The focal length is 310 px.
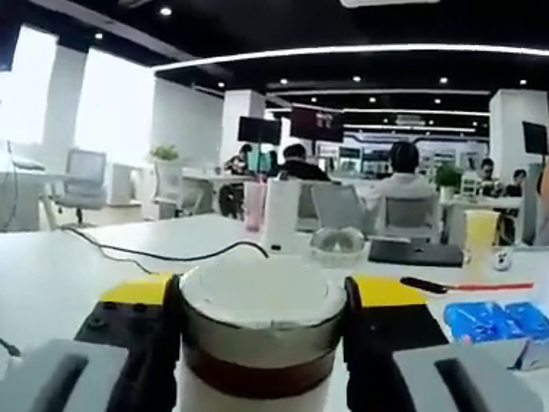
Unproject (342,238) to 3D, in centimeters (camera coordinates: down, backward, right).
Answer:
(10.1, -91.0, 20.4)

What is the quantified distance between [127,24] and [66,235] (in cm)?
410.8

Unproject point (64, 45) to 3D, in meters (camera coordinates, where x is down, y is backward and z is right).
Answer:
(-2.389, -3.584, -3.395)

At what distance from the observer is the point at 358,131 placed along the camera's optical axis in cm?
545.6

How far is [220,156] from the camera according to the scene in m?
6.512

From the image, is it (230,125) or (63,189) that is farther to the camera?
(230,125)

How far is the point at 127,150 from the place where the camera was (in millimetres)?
5188

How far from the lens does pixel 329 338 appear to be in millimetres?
93

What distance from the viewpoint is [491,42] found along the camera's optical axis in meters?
2.914

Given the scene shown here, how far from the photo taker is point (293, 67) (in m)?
5.157

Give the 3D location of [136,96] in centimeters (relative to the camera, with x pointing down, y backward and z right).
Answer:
(-201.2, -520.6, -266.9)

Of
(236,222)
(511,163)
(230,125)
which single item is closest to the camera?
(236,222)

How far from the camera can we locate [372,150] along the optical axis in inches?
208.63

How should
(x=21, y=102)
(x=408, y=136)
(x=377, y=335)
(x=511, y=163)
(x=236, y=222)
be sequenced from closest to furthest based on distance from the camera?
(x=377, y=335), (x=236, y=222), (x=21, y=102), (x=511, y=163), (x=408, y=136)

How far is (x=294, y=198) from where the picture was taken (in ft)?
3.063

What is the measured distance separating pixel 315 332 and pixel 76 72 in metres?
5.441

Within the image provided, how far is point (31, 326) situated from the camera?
0.308m

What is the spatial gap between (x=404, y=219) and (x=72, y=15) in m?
4.735

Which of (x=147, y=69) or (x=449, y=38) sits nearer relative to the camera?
(x=449, y=38)

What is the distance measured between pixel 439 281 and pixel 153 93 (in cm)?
596.9

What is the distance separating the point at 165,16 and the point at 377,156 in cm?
421.0

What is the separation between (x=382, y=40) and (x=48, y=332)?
4.482 m
